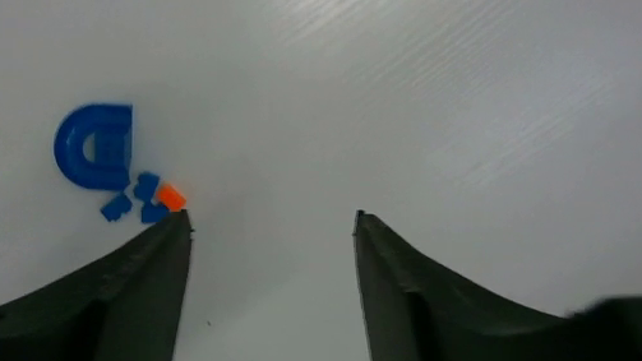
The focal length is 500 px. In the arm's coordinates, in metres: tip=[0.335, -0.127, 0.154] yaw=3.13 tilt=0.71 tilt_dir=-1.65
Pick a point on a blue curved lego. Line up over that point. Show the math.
Blue curved lego: pixel (105, 121)
Going straight down, the gripper lands at: (267, 150)
Offset right in the image ≈ -0.090 m
Offset up in the image ≈ 0.020 m
Image right, in the arm's axes = (cos(yaw), sin(yaw)) = (cos(3.13), sin(3.13)) = (-1.000, 0.012)
Image up, in the arm's axes = (-sin(yaw), cos(yaw)) = (-0.012, -1.000)
Move = offset right * image right + offset up * image up = -0.090 * (-1.000, 0.012) + 0.020 * (-0.012, -1.000) = (0.090, -0.021) m
New position = tip + move = (0.335, -0.127) + (0.090, -0.021) = (0.425, -0.148) m
Length of the move = sqrt(0.090^2 + (-0.021)^2) = 0.092 m
Lined up to begin with (within 0.02 m)? 0.092 >= 0.02, so no
